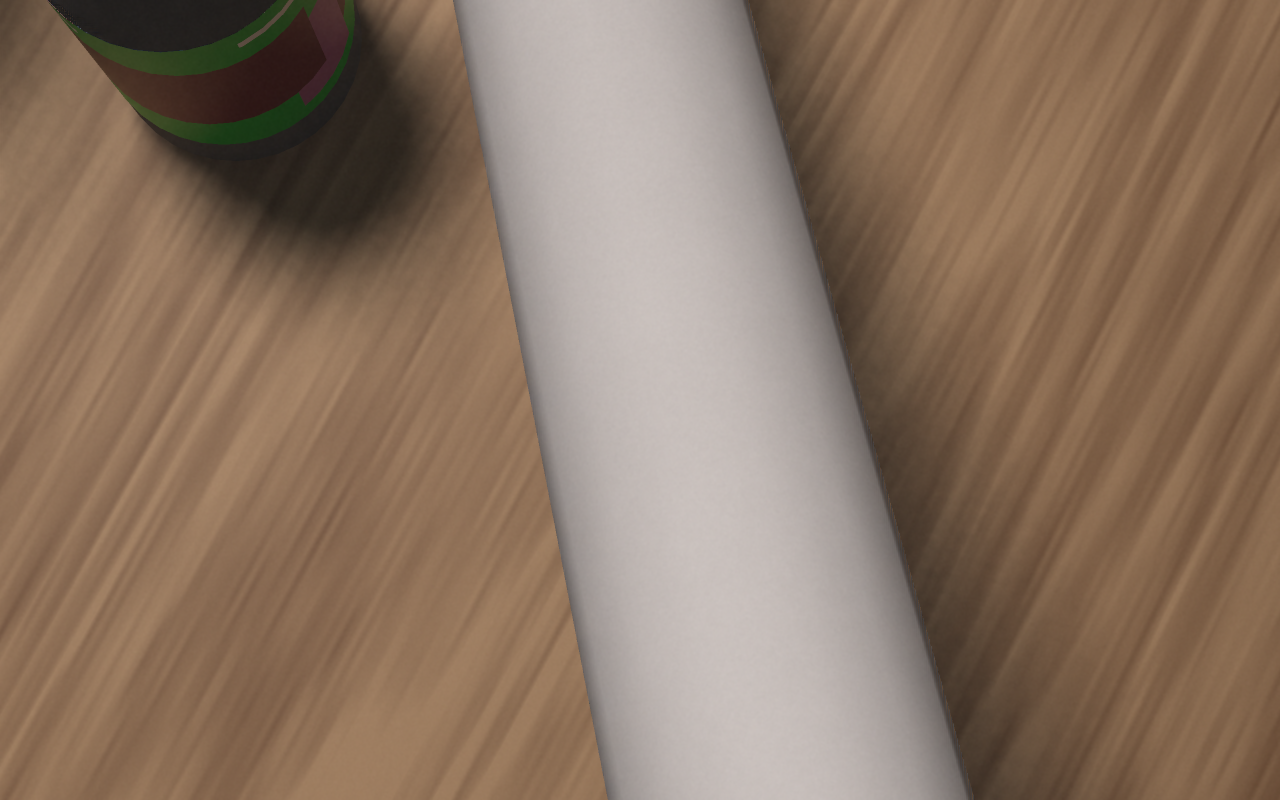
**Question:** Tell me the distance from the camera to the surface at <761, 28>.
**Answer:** Maybe 50.1 centimetres.

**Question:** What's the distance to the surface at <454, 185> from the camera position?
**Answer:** The camera is 49.5 centimetres from the surface at <454, 185>.

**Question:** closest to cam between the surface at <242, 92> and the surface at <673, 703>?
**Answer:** The nearer one is the surface at <673, 703>.

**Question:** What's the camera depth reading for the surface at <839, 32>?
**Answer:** 50.1 centimetres.

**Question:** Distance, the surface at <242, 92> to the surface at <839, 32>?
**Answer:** Around 13.0 centimetres.

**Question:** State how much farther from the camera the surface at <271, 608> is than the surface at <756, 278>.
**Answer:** I'd say 18.3 centimetres.

